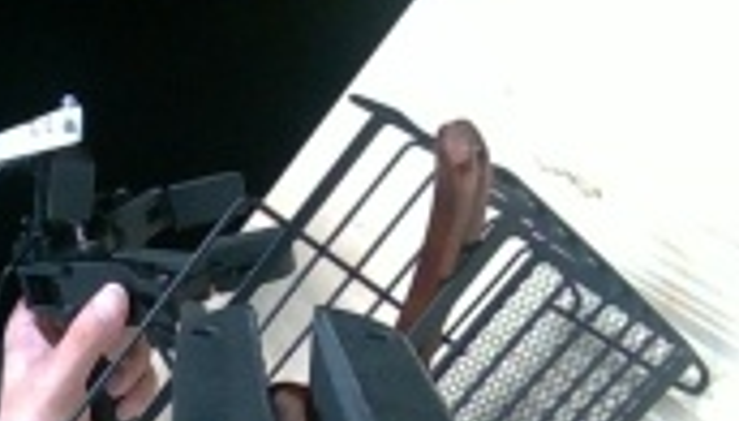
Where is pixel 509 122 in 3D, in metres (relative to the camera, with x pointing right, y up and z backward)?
(0.064, 0.040, -0.472)

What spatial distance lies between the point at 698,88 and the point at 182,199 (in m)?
0.245

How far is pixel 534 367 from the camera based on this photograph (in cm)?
38.9

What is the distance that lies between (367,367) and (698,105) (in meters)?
0.342

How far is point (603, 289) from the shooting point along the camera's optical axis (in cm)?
33.6

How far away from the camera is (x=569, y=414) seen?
1.206 feet

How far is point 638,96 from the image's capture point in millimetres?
429

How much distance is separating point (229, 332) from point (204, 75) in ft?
3.433

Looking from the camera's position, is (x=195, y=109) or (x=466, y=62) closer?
(x=466, y=62)

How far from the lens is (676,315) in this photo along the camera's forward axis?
0.363 m

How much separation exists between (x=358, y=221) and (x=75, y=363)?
0.174 meters

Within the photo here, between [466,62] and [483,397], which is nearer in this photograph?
[483,397]

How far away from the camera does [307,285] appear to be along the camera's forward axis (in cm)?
50.8

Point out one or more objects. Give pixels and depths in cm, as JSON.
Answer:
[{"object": "basket", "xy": [573, 332], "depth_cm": 37.6}]

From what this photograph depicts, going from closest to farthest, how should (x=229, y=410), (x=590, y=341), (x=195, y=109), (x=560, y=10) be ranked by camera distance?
(x=229, y=410)
(x=590, y=341)
(x=560, y=10)
(x=195, y=109)

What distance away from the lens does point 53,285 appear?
0.409m

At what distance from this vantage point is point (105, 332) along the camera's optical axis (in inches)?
15.81

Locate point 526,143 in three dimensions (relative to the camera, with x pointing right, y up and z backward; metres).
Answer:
(0.069, 0.029, -0.457)
